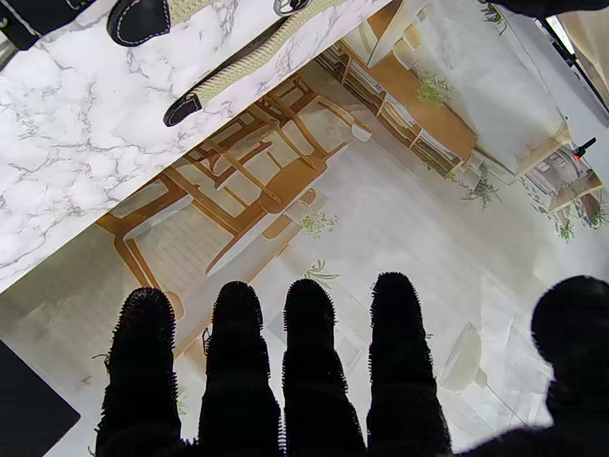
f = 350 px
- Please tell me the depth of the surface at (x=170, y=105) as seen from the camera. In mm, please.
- around 315mm
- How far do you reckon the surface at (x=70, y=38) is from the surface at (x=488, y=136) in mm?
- around 1057mm
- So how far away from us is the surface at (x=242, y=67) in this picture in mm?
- around 342mm
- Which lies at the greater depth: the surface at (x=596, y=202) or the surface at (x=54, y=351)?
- the surface at (x=596, y=202)
